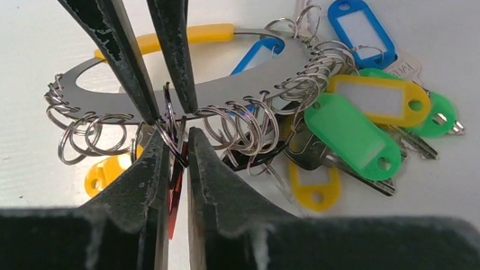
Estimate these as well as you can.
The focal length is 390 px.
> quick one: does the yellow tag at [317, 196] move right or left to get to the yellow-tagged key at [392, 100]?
right
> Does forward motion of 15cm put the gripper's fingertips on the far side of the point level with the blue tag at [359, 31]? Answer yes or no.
yes
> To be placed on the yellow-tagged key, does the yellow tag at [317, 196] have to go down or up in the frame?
up
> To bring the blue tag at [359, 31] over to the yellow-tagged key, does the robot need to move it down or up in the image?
down
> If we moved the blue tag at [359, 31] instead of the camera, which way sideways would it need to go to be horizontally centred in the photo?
left
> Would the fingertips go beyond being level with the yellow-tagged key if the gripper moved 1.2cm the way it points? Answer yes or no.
no
